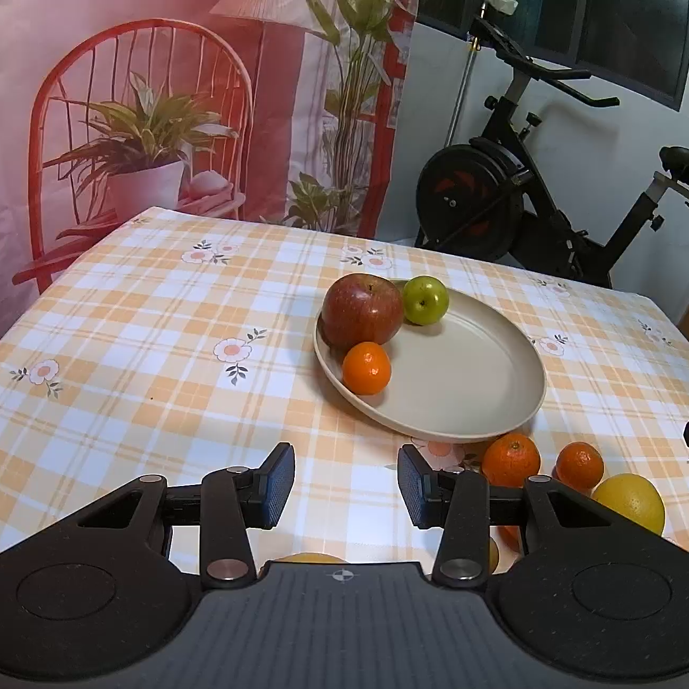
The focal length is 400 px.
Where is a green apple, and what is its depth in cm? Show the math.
Location: (425, 299)
Edges: (423, 275), (428, 325)
Size in pixels = √((428 - 423)² + (325 - 275)²) = 50 px
Real size ≈ 4.5 cm
Distance from the camera = focal length × real size / size in pixels = 400 × 4.5 / 50 = 36.0 cm
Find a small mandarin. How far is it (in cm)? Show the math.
Location: (366, 368)
Edges: (341, 369), (391, 369)
Size in pixels = 391 - 341 = 50 px
Real size ≈ 3.5 cm
Distance from the camera = focal length × real size / size in pixels = 400 × 3.5 / 50 = 28.0 cm
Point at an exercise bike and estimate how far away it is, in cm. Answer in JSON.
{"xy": [537, 206], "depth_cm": 115.2}
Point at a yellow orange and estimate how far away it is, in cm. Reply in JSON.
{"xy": [628, 501], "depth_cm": 18.4}
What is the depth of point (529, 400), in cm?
28.8
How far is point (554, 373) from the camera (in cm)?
35.0
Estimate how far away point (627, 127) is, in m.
0.960
